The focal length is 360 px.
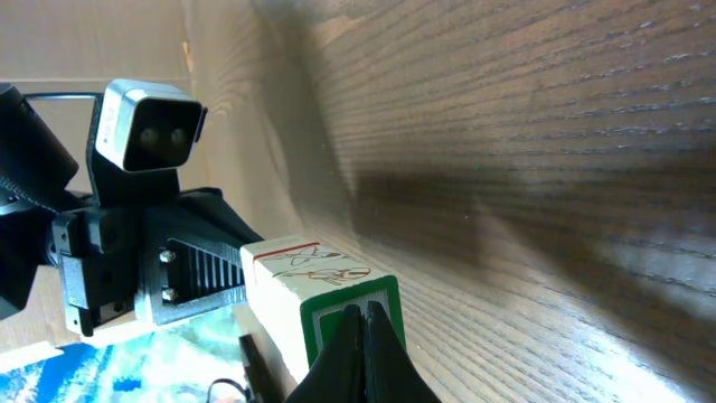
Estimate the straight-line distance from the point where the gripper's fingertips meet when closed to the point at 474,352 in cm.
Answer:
5.0

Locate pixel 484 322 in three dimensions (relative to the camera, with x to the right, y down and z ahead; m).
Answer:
(0.041, 0.039, 0.115)

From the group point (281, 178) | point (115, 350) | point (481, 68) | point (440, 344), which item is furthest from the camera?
point (115, 350)

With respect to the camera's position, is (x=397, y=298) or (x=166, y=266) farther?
(x=166, y=266)

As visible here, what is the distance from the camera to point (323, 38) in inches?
7.44

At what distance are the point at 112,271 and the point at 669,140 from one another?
219 mm

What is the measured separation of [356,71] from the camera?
16.4 centimetres

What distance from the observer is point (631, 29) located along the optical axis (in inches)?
2.68

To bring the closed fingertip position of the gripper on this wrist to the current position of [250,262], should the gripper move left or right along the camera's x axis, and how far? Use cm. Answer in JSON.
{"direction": "left", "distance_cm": 4.1}

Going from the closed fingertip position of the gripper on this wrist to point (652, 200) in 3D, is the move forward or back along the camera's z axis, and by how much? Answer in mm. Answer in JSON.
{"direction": "back", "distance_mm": 26}

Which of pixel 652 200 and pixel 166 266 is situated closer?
pixel 652 200

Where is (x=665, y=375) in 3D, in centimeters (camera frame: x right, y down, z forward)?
(6.2, 3.5, 7.2)

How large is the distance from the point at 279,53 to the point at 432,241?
193 millimetres

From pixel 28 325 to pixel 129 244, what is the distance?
902mm

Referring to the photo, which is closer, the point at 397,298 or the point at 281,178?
the point at 397,298

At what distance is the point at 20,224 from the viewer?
0.22 m

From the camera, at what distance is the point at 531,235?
94mm

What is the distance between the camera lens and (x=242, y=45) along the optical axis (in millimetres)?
362

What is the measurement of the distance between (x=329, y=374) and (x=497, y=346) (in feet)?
0.24

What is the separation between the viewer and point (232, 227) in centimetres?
19.7

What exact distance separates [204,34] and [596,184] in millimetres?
652

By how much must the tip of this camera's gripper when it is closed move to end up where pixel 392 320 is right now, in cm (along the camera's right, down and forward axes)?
(1.1, 0.0, 0.9)

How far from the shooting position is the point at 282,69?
25.7cm

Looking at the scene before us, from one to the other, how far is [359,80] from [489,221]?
3.55 inches

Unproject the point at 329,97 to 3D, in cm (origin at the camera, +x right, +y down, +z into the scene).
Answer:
(-1.3, -5.5, 19.4)

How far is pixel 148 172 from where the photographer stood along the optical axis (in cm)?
20.3

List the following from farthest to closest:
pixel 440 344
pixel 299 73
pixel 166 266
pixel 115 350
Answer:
1. pixel 115 350
2. pixel 299 73
3. pixel 166 266
4. pixel 440 344
